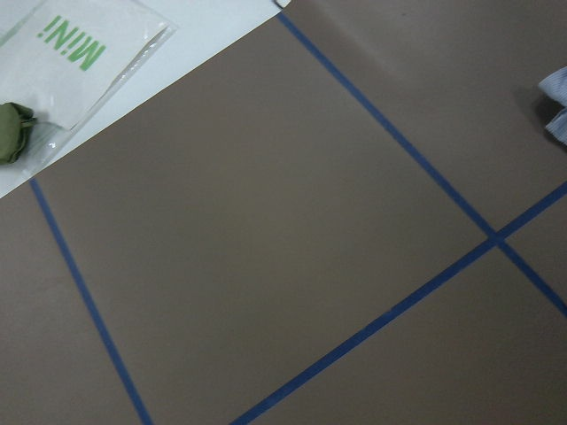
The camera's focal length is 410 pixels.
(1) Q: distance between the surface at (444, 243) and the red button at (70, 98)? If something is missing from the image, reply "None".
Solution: None
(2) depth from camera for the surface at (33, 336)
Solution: 47.3 cm
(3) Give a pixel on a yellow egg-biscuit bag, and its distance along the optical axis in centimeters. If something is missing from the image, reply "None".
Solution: None
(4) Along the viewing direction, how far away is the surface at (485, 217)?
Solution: 43.2 cm
